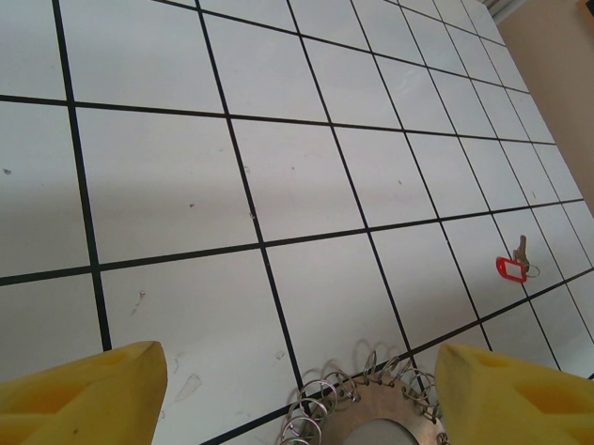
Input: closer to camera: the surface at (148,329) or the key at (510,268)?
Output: The surface at (148,329) is closer.
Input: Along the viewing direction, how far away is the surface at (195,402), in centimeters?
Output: About 19.1 centimeters from the camera.
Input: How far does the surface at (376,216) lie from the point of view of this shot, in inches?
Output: That's 12.5 inches.
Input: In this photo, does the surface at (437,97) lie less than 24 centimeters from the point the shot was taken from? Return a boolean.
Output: False
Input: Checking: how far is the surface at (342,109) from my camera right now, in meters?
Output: Its depth is about 0.347 meters.
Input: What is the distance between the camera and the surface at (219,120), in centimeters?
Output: Maybe 26.7 centimeters.
